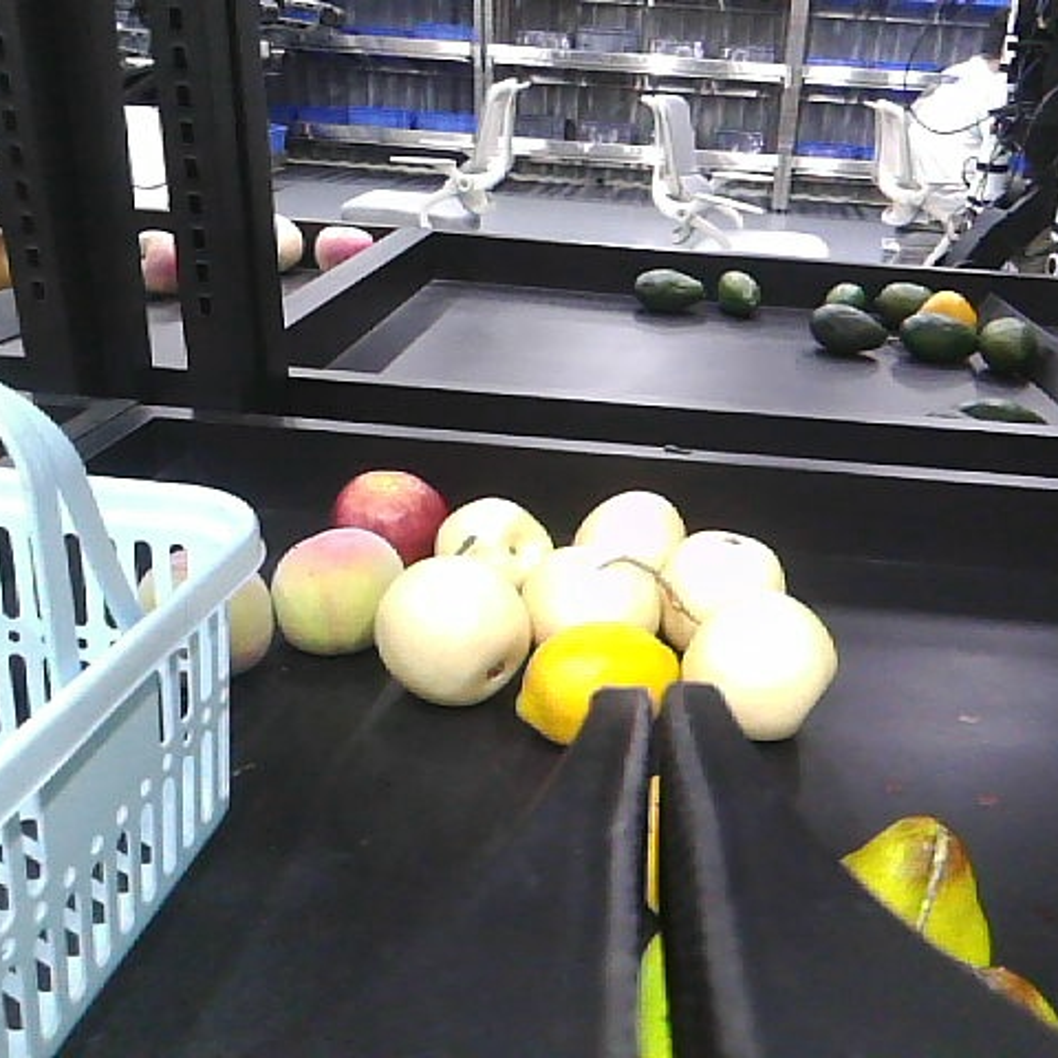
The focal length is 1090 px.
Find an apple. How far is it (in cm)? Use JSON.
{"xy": [450, 618], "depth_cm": 59.0}
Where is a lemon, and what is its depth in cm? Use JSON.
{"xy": [583, 660], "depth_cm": 57.3}
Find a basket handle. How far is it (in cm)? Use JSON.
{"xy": [45, 457], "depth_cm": 33.4}
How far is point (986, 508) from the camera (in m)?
0.813
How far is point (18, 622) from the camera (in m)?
0.521
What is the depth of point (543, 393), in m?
0.921
